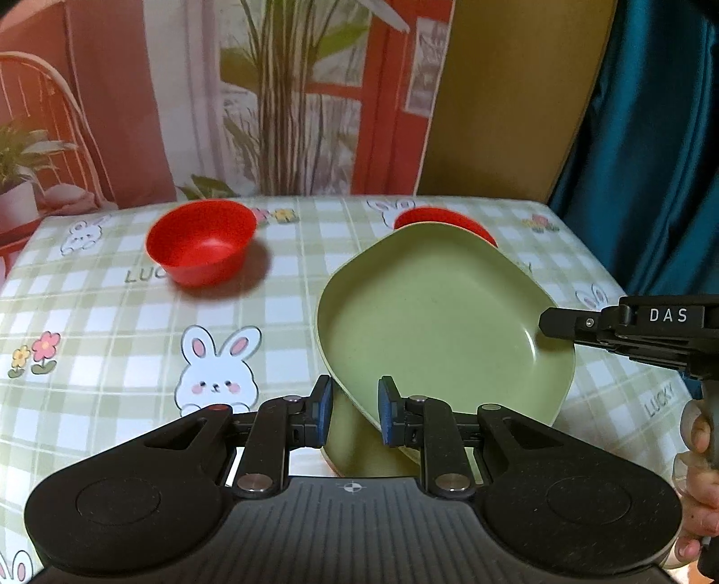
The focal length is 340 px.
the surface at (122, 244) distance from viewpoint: 33cm.
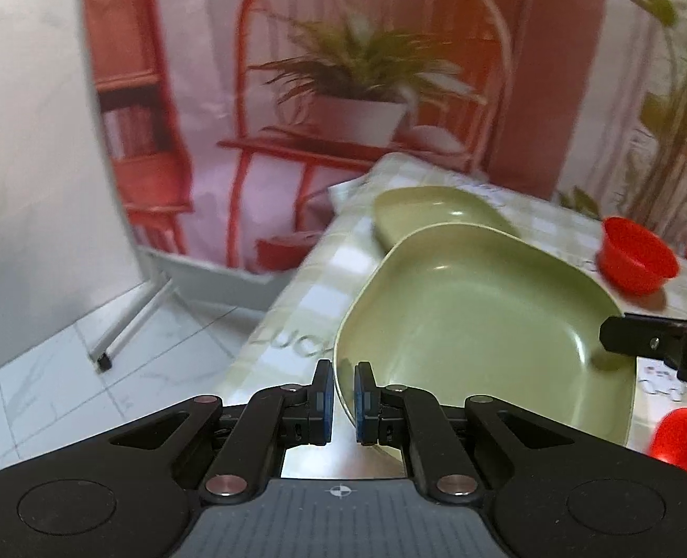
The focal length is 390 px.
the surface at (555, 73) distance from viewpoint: 41cm.
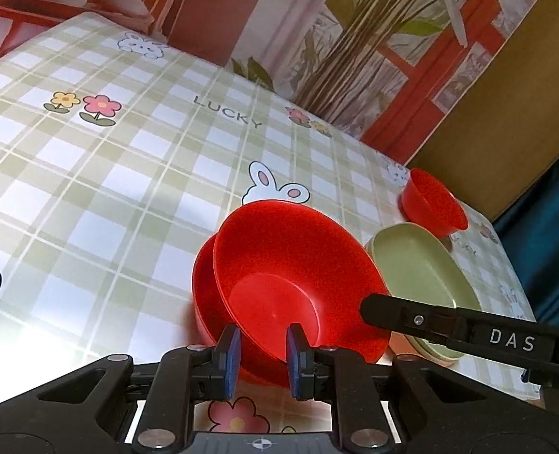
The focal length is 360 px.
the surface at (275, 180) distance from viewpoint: 37cm.
